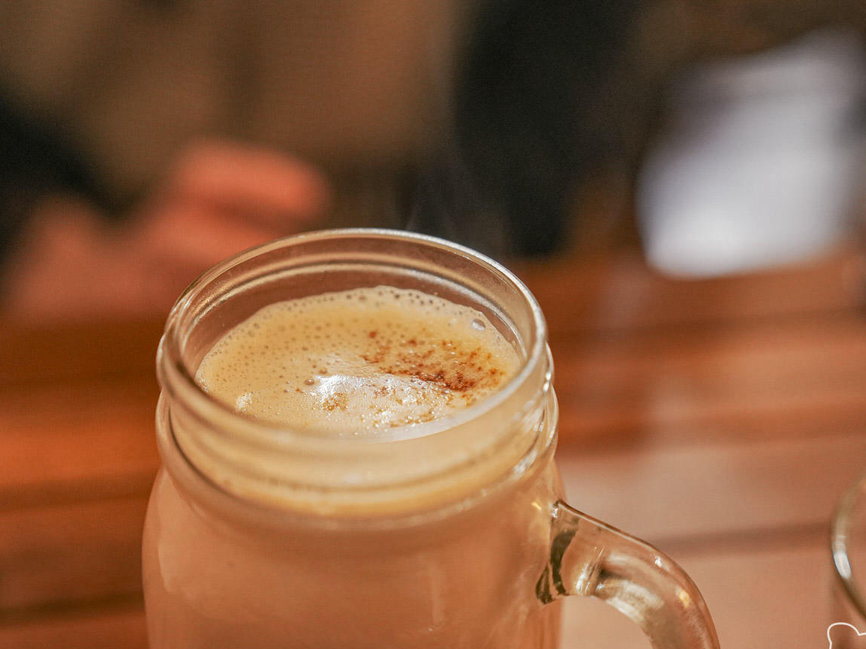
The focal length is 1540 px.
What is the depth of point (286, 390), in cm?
28.9
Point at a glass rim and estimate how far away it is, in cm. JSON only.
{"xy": [323, 437], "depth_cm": 25.0}
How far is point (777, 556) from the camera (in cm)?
38.7
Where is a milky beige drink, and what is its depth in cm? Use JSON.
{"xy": [358, 360], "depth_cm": 29.9}
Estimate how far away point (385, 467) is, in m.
0.254
